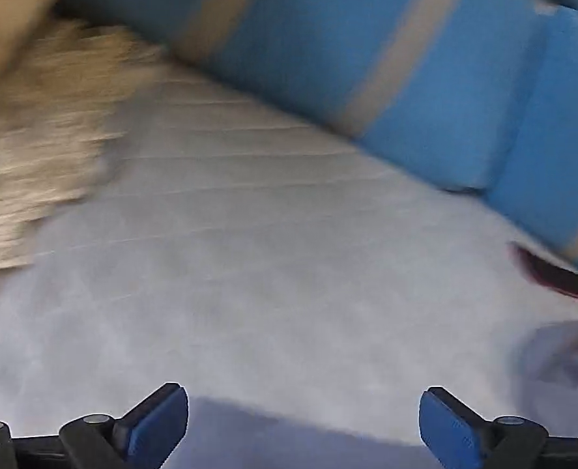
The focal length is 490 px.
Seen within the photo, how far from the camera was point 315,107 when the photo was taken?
55.3cm

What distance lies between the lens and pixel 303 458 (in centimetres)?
23.6

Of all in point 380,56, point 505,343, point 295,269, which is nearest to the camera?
point 295,269

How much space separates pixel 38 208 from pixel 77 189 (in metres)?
0.04

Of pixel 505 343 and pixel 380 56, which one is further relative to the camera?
pixel 380 56

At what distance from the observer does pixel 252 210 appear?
0.40 m

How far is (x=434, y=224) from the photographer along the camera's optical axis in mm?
529

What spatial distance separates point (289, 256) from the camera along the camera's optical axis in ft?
1.22

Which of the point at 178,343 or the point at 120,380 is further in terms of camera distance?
the point at 178,343

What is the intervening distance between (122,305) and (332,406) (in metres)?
0.14

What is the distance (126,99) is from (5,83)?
0.12m

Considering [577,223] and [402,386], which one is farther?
[577,223]

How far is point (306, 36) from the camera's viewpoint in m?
0.50

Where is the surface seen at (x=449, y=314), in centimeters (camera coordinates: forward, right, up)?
(41.0, 14.3, -6.9)

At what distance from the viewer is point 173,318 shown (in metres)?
0.27

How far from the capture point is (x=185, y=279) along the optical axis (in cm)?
30.2

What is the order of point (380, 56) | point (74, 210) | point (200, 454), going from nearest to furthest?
point (200, 454)
point (74, 210)
point (380, 56)

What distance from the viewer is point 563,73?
568 mm

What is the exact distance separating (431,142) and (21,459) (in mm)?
562

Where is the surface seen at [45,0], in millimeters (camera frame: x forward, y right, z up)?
(366, -221, 219)

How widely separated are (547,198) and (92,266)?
59.4 centimetres

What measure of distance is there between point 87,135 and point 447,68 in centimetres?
41.0

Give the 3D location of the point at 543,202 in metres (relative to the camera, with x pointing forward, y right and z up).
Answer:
(0.618, 0.358, 0.051)
